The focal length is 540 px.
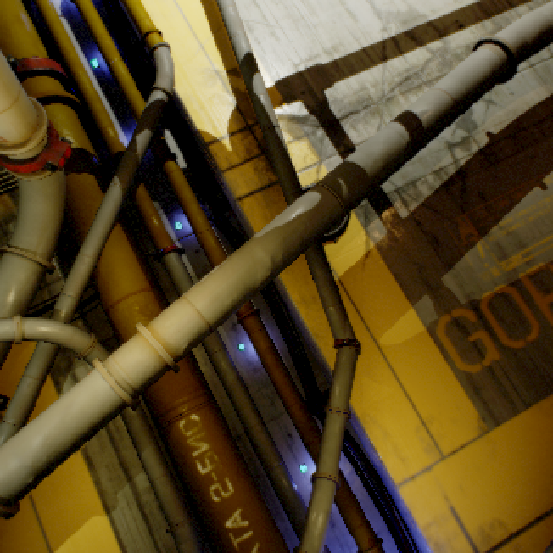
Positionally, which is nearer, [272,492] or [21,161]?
[21,161]

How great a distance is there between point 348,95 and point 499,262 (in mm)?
3160

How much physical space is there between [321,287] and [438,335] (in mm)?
1642

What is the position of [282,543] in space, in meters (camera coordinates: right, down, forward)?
(0.06, 2.91, 5.96)

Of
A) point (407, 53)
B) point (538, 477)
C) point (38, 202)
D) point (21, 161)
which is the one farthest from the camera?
point (407, 53)

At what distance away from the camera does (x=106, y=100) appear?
810 cm

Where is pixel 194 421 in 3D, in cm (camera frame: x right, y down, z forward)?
(-92, 162, 608)

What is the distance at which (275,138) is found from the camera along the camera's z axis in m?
7.02

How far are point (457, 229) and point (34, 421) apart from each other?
5563 mm

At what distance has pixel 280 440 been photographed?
6.76m

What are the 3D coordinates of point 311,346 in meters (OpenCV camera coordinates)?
(0.45, 0.90, 6.99)

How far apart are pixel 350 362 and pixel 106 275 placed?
10.1 ft

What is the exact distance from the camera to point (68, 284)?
6.32 meters

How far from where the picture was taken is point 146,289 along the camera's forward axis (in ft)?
21.6

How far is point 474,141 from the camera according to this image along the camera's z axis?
25.4 ft

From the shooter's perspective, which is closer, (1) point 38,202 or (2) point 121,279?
(1) point 38,202

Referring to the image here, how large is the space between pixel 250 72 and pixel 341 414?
15.1 feet

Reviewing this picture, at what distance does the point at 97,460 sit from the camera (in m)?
6.13

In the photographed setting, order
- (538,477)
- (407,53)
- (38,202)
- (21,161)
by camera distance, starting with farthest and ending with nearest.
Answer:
(407,53) → (538,477) → (38,202) → (21,161)

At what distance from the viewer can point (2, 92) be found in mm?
4505

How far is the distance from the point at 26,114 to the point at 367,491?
5.55 m

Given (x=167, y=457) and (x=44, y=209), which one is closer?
(x=44, y=209)

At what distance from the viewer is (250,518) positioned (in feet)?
19.2
